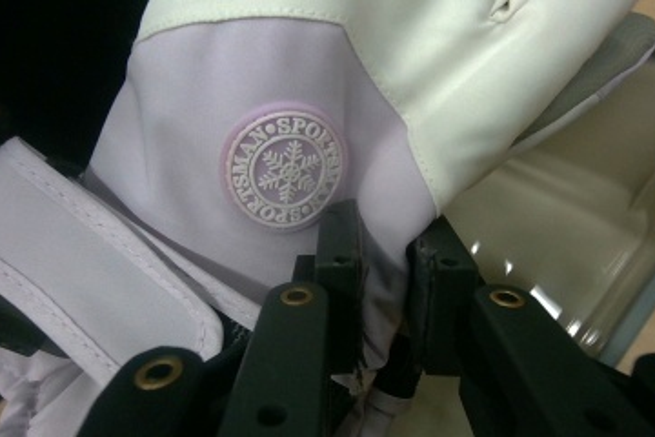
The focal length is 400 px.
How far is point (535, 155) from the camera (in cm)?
22.7
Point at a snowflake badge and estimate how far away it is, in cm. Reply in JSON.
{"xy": [284, 159], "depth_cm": 9.0}
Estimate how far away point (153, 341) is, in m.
0.086
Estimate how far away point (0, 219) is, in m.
0.100
